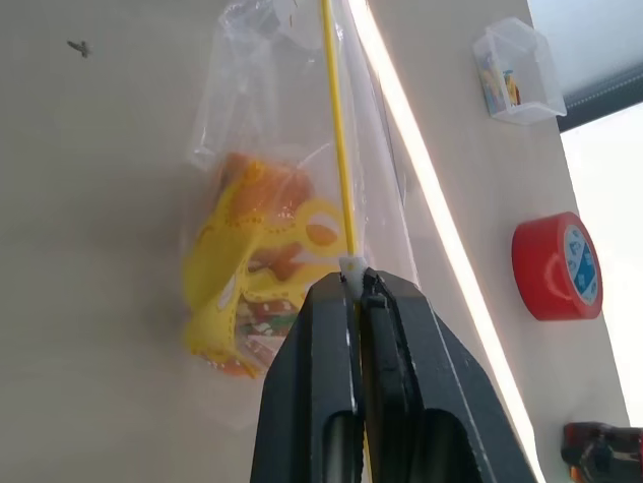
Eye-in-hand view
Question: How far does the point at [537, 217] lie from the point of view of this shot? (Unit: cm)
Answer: Looks like 47.9 cm.

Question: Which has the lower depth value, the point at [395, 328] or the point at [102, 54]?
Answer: The point at [395, 328] is closest.

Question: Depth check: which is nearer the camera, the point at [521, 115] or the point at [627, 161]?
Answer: The point at [521, 115] is in front.

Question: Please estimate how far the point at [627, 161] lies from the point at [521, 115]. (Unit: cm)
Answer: roughly 46.0 cm

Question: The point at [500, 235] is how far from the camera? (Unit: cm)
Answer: Estimated at 41.6 cm.

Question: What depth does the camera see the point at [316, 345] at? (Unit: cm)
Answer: Looks like 6.7 cm.

